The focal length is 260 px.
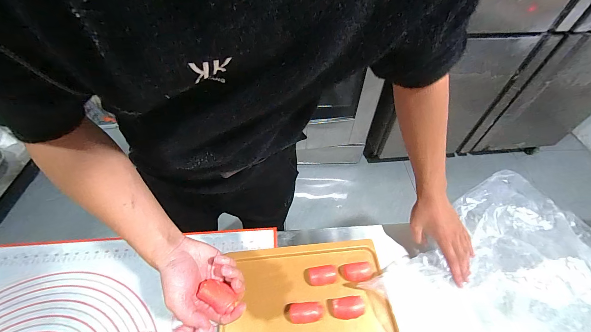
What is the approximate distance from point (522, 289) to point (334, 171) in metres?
1.242

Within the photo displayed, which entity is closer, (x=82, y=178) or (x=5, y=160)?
(x=82, y=178)

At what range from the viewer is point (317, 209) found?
4.972 ft

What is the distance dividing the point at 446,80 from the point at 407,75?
72 millimetres

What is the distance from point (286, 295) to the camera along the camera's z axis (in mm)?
494

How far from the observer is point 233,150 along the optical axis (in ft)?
1.269

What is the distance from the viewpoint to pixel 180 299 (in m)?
0.328

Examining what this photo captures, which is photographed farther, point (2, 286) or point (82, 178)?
point (2, 286)

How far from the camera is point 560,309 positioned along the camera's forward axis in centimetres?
45.4

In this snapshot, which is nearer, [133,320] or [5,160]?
[133,320]

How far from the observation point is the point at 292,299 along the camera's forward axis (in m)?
0.490

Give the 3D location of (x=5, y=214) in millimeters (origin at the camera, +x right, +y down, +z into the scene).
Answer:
(-1538, 257, 1370)

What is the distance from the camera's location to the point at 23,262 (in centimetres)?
51.7

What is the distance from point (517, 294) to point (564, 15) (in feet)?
3.729

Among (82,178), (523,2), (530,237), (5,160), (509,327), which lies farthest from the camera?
(5,160)

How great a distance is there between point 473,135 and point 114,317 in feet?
5.786

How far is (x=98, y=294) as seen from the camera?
1.611 feet

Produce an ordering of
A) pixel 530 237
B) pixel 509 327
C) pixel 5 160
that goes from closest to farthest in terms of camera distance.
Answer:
pixel 509 327
pixel 530 237
pixel 5 160

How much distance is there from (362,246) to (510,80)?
1237mm

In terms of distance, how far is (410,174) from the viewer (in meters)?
1.612

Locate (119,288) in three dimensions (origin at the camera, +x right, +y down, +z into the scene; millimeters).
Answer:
(-340, 237, 496)

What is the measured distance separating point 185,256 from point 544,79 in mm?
1673

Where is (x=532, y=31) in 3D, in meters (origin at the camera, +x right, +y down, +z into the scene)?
(0.991, -0.561, 1.062)
